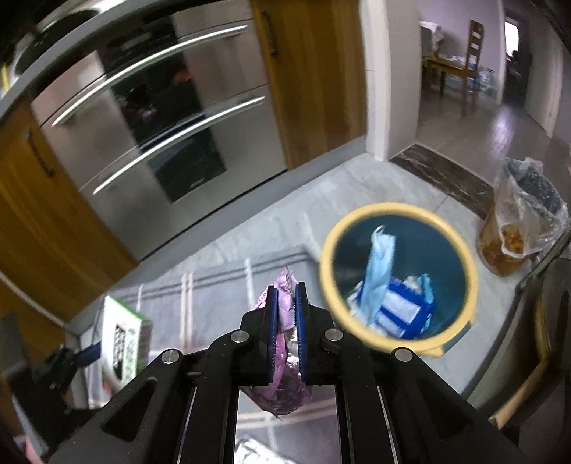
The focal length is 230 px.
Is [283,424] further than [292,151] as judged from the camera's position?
No

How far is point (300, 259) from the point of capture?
377 mm

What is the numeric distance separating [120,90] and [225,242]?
1.890 feet

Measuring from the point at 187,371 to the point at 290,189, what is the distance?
2.657 ft

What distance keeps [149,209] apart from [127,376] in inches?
20.01

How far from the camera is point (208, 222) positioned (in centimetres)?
70.6

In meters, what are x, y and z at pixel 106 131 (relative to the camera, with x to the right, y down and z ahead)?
(-0.414, -0.235, 0.362)

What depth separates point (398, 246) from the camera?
411 millimetres

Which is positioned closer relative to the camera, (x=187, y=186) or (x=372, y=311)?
(x=372, y=311)

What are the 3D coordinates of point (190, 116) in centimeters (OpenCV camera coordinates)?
(-23.6, -28.9, 47.6)

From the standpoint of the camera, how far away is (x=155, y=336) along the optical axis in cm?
32.5

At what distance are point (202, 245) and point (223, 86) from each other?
51.6cm

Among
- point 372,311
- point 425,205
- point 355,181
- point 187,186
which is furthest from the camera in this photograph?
point 355,181

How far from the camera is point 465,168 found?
2.617 ft

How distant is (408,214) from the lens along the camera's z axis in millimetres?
364

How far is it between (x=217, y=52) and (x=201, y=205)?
447mm

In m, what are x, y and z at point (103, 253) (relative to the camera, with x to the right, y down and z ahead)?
(-0.543, 0.060, 0.511)

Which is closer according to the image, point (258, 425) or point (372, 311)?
point (258, 425)

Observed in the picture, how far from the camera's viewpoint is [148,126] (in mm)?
425

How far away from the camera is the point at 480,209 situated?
2.075ft

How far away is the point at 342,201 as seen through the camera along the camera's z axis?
779mm

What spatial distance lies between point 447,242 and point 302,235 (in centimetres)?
45.1

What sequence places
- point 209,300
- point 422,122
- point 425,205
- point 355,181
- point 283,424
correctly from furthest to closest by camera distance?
point 422,122, point 355,181, point 425,205, point 209,300, point 283,424
